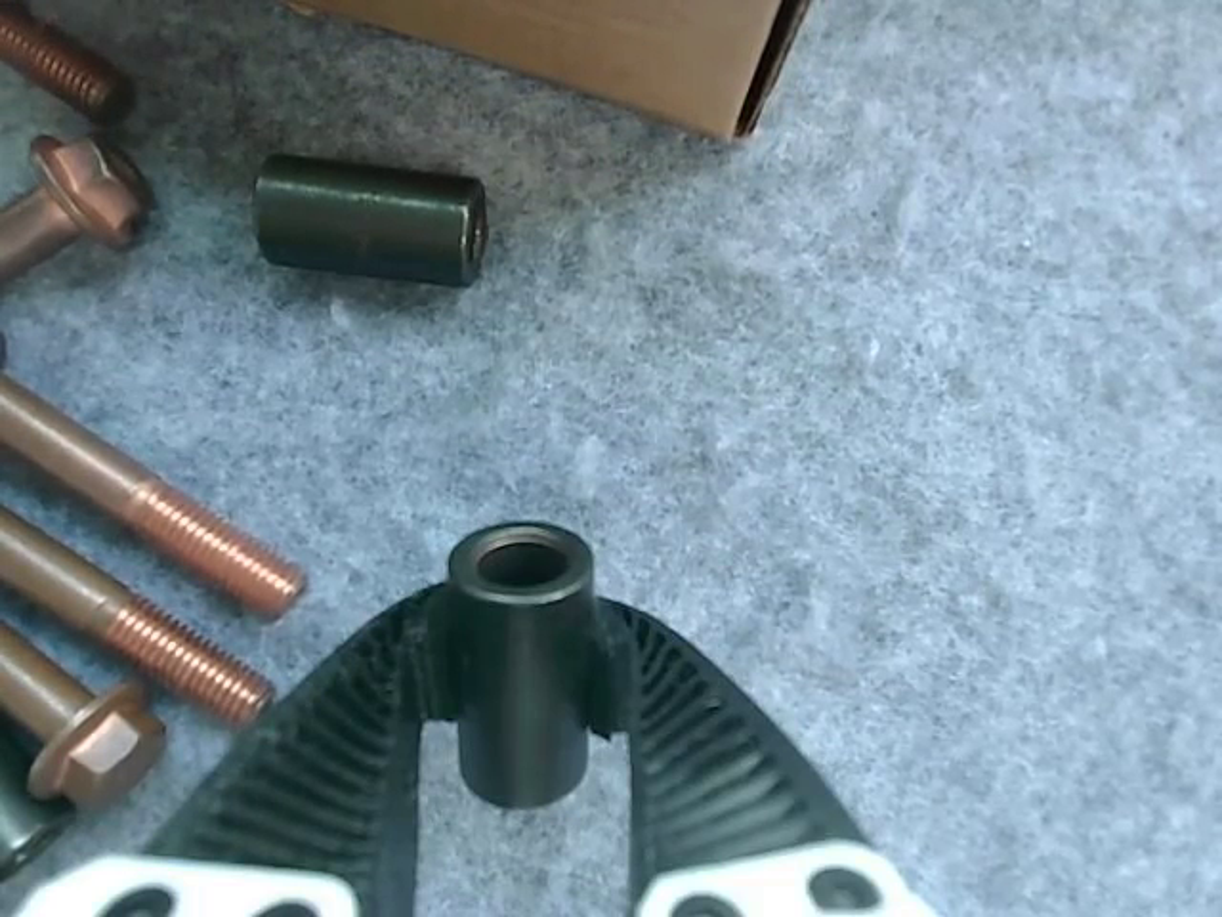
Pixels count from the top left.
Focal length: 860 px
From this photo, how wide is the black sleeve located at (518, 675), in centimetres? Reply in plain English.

A grasp on the black sleeve located at (518, 675) requires a jaw opening of about 2.2 cm.

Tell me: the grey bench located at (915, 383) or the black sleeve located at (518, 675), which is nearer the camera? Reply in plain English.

Between the black sleeve located at (518, 675) and the grey bench located at (915, 383), the nearer to the camera turns out to be the black sleeve.

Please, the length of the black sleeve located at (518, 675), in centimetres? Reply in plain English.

Tip to tip, the black sleeve located at (518, 675) measures about 3.8 cm.

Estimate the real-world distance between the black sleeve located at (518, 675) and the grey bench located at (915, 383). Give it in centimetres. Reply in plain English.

The 3D distance between the black sleeve located at (518, 675) and the grey bench located at (915, 383) comes to 8.6 cm.

